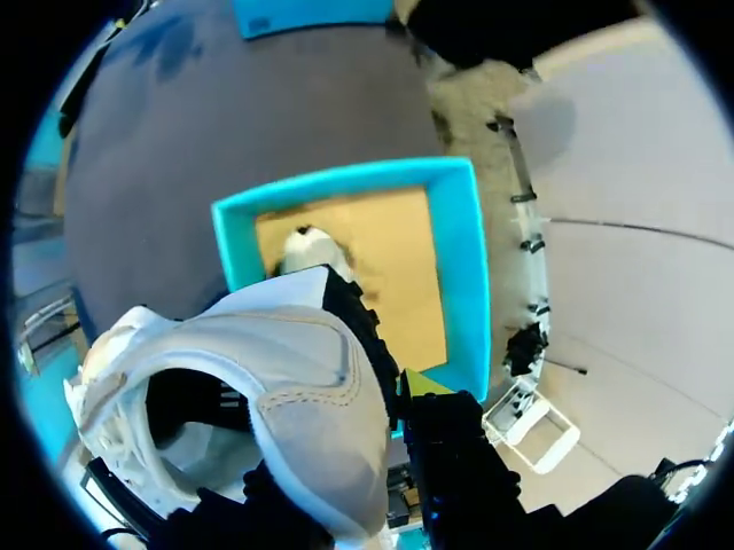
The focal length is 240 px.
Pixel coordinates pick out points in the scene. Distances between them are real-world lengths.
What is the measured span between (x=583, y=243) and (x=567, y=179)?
36.7 centimetres

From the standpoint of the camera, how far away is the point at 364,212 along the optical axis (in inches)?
14.59

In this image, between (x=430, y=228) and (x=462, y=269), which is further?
(x=430, y=228)

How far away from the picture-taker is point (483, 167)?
1.237 metres

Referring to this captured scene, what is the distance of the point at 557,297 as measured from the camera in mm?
1340

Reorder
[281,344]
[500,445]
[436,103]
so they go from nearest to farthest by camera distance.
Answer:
[281,344] → [436,103] → [500,445]

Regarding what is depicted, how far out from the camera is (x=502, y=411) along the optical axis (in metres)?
1.767

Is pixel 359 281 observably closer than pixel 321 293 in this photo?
No

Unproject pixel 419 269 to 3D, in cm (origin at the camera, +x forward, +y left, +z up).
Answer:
(41.4, -6.2, 2.1)

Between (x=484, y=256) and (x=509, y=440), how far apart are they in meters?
1.693

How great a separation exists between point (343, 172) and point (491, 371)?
5.820ft

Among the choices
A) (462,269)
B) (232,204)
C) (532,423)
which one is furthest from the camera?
(532,423)

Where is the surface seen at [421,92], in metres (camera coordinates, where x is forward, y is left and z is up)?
(0.352, -0.073, 0.362)

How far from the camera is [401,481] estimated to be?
1.207m

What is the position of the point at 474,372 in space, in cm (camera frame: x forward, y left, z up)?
(36.6, -15.3, -15.3)

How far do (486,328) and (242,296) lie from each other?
1.001 ft

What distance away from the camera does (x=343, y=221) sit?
367 millimetres

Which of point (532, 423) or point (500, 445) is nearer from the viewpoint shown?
point (532, 423)

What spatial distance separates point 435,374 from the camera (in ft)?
1.453

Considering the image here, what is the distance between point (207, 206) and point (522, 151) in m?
1.624

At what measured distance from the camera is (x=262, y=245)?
0.345 meters

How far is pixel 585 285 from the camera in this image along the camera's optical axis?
106.0 cm

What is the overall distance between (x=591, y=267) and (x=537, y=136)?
81.0 cm
